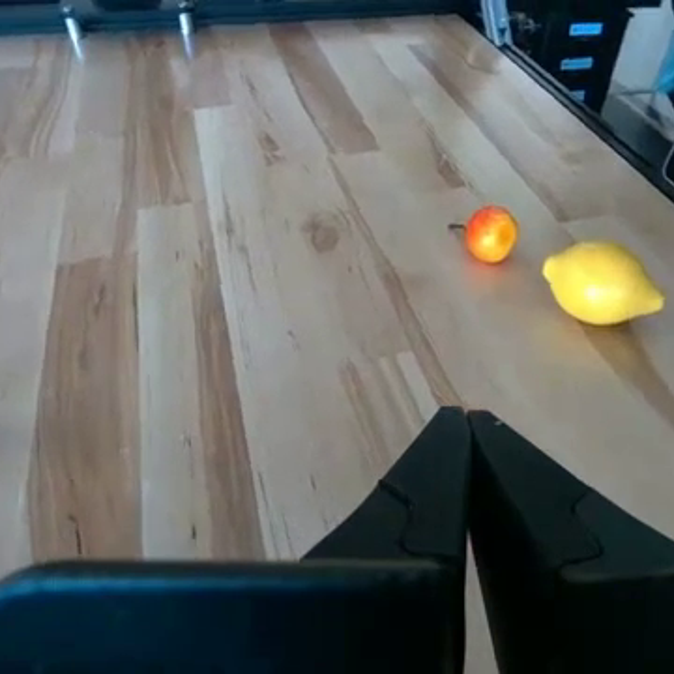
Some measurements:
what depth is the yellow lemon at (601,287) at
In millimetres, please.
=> 313 mm
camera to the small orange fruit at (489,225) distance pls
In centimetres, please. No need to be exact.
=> 36 cm
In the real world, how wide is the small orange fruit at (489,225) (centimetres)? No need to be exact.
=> 3 cm
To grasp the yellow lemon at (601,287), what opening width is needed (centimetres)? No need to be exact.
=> 5 cm
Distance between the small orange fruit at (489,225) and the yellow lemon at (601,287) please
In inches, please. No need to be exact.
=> 3 in
